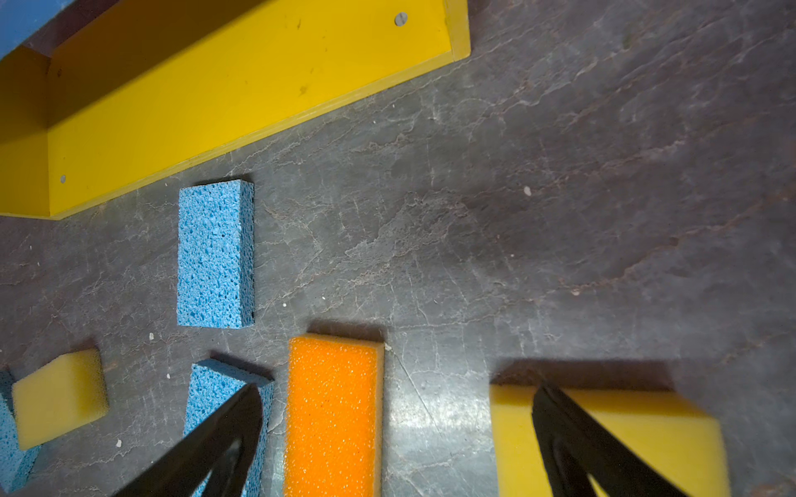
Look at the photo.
Question: For a time-of-flight sensor at the lens, would the thick yellow sponge at (78, 401) or the orange sponge at (333, 439) return its echo later? Pick the thick yellow sponge at (78, 401) or the orange sponge at (333, 439).
A. the thick yellow sponge
B. the orange sponge
Answer: A

Question: If the arm must stay on the far side of the thick yellow sponge at (78, 401) from the orange sponge at (333, 439), which side of the thick yellow sponge at (78, 401) should it be on, right or left?
A. right
B. left
Answer: B

Question: If the orange sponge at (333, 439) and the thick yellow sponge at (78, 401) were lined up directly in front of the lens without changing how far each is from it, which would stay fully visible, the orange sponge at (333, 439) or the thick yellow sponge at (78, 401)?
A. the orange sponge
B. the thick yellow sponge
Answer: A

Question: Is the thick yellow sponge at (78, 401)'s pixel x-coordinate greater than half the image width?
A. no
B. yes
Answer: A

